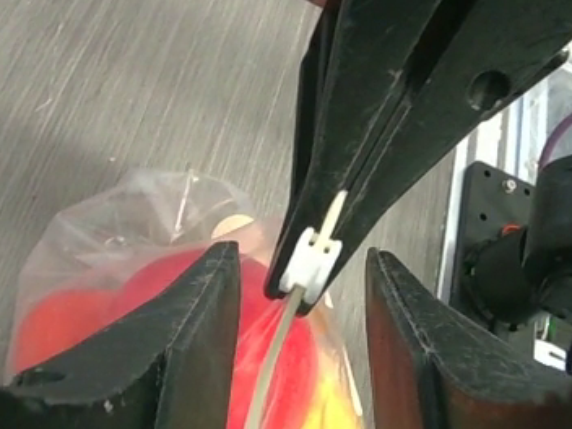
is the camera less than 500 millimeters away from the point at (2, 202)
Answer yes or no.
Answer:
Yes
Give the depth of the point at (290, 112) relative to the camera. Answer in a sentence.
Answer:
Measured from the camera, the point at (290, 112) is 46.8 centimeters away.
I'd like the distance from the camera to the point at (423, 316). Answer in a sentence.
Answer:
The range from the camera to the point at (423, 316) is 9.9 centimeters.
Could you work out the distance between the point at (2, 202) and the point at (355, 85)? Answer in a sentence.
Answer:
The distance separating the point at (2, 202) and the point at (355, 85) is roughly 29.1 centimeters.
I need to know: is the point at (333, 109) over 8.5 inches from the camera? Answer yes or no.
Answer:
No
